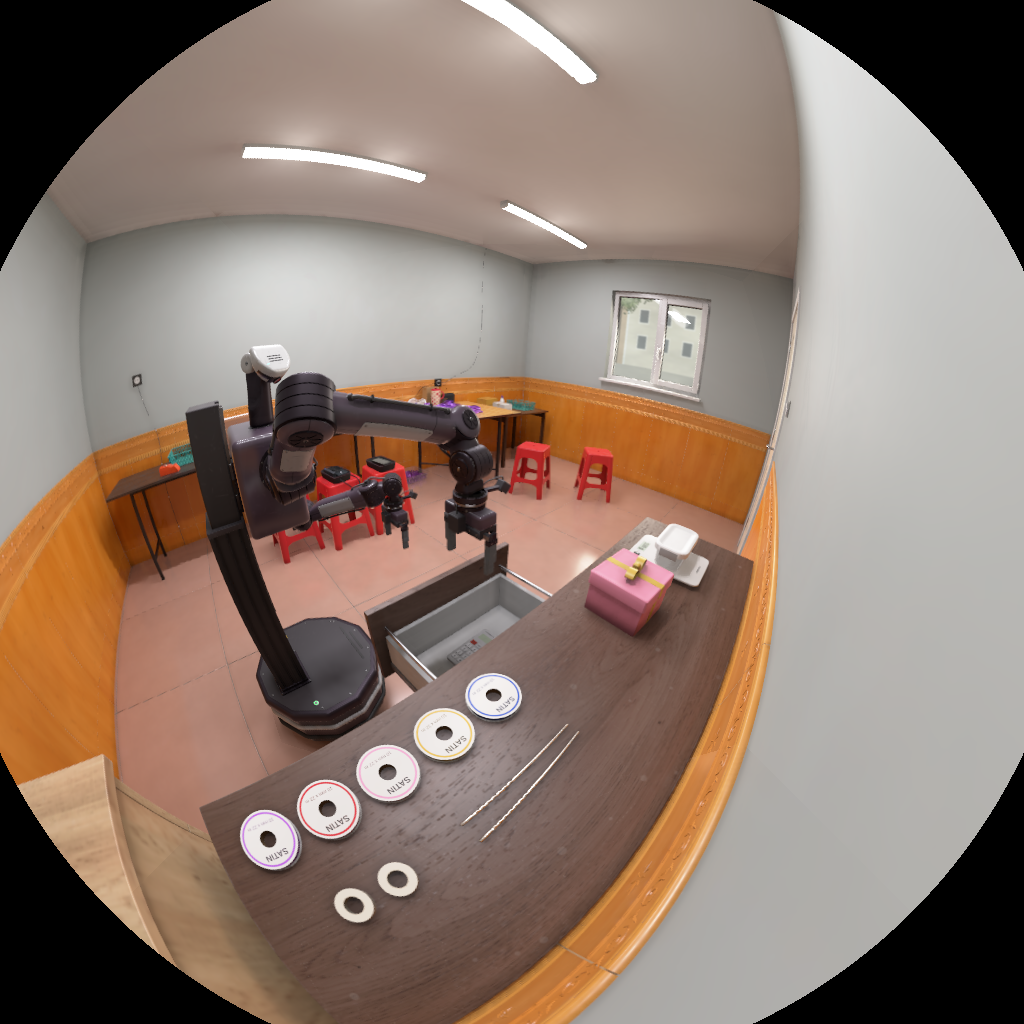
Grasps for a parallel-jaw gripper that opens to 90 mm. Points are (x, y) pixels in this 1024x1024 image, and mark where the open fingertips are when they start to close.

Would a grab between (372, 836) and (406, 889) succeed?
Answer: No

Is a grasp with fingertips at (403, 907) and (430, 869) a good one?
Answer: No

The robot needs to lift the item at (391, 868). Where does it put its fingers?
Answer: [[395, 902], [402, 855]]

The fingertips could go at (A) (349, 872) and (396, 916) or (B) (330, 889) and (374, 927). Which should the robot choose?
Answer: B

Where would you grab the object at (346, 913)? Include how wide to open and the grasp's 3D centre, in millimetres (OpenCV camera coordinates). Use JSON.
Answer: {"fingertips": [[349, 881], [361, 930]], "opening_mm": 71, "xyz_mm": [-181, 454, 167]}

